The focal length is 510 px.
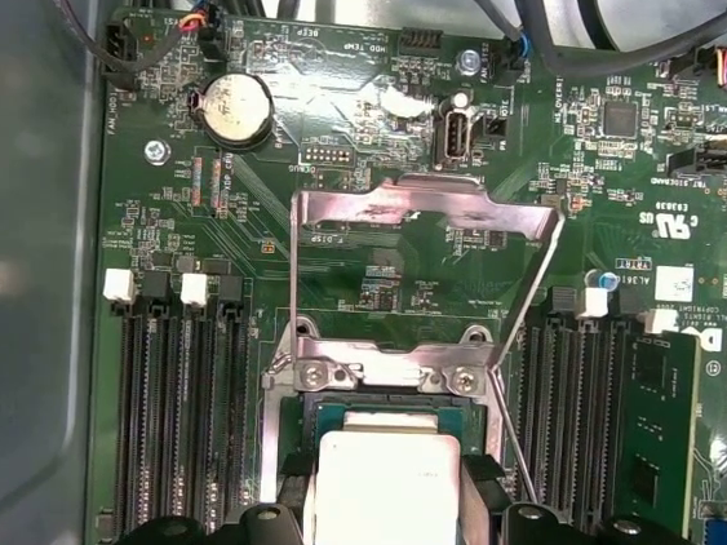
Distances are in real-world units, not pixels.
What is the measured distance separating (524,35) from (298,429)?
133 millimetres

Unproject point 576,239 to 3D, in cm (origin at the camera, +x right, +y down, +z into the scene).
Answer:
(7.0, -1.1, 16.7)

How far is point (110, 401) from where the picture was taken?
0.154m

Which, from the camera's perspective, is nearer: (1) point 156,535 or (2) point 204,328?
(1) point 156,535

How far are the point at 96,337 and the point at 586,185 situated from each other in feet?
0.533

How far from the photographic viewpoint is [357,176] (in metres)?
0.162

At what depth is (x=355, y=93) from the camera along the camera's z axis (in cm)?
16.1

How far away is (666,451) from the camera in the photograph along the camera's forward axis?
143 mm

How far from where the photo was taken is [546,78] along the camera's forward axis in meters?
0.166

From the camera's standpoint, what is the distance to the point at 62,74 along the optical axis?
0.438ft

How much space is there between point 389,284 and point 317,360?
33 millimetres

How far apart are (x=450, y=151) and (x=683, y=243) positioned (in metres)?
0.087

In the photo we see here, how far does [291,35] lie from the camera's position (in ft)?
0.523

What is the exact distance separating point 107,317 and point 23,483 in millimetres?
49

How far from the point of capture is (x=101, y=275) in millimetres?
154

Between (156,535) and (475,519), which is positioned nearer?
(156,535)

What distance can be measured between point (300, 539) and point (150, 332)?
8.5cm

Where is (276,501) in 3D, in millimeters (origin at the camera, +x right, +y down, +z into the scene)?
(-19, 52, 114)

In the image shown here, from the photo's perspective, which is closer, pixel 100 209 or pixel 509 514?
pixel 509 514

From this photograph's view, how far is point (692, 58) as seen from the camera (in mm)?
162

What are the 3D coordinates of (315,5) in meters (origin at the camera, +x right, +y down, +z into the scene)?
(-0.016, -0.091, 0.175)

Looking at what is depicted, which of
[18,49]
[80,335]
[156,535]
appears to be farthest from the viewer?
[80,335]

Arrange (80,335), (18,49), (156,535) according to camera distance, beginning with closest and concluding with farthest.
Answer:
1. (156,535)
2. (18,49)
3. (80,335)
